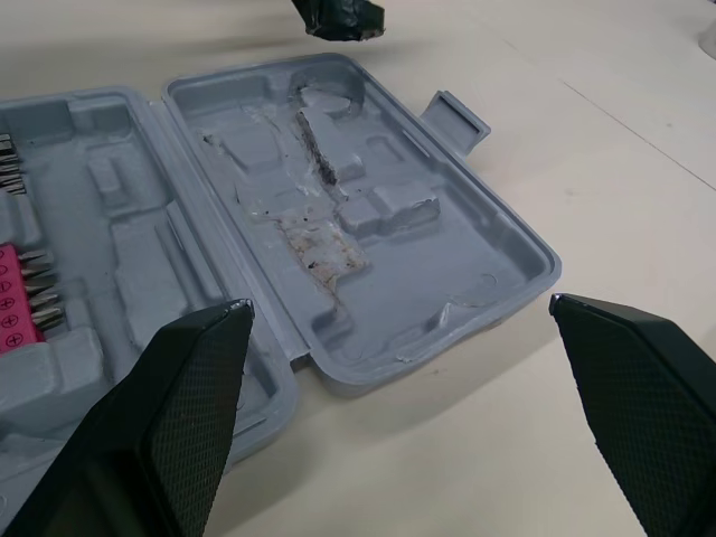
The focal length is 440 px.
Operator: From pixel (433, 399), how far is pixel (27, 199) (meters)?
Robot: Around 0.183 m, point to point.
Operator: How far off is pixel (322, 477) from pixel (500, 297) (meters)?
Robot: Approximately 0.106 m.
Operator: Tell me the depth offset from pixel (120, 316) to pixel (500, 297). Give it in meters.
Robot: 0.036 m behind.
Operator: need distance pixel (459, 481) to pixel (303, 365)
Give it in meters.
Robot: Somewhere around 0.069 m.
